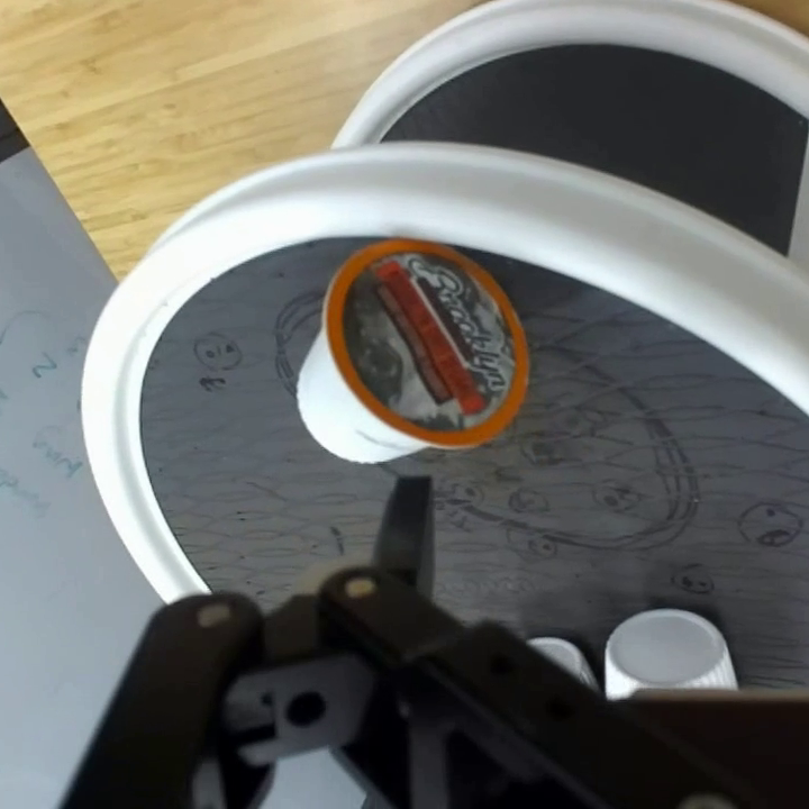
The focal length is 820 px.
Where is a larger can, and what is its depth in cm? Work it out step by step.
Position in the image: (670, 645)
Endpoints: (604, 656), (727, 646)
Apparent size = √((727 - 604)² + (656 - 646)²) = 123 px
Real size ≈ 3.6 cm
Depth = focal length · real size / apparent size = 820 · 3.6 / 123 = 24.0 cm
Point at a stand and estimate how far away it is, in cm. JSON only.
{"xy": [574, 214], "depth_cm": 18.1}
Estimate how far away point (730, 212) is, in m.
0.331
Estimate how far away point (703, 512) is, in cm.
23.0
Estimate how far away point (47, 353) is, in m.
0.986
